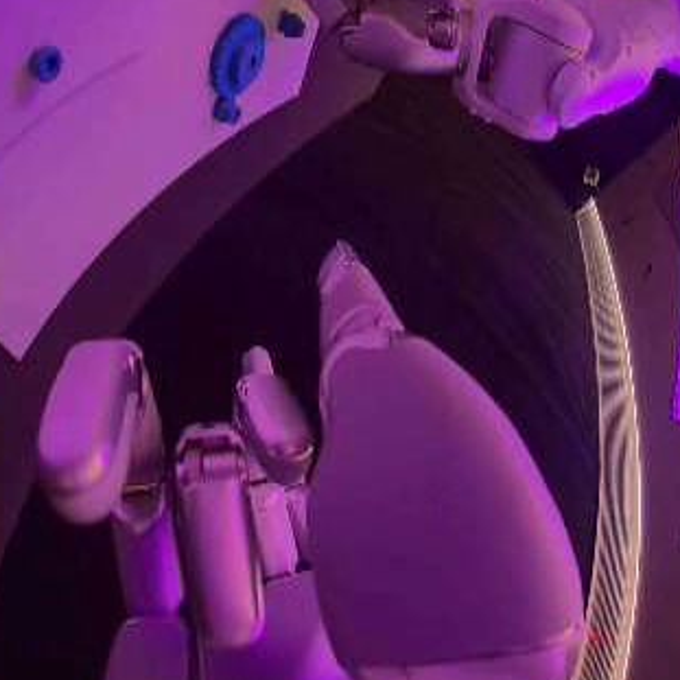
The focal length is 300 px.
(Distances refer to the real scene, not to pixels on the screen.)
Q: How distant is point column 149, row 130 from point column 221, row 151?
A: 0.132 metres
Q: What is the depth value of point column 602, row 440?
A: 1.076 metres
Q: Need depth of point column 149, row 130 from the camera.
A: 0.179 metres
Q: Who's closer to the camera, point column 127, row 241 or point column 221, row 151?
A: point column 127, row 241
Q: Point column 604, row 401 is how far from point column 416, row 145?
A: 1.423 metres
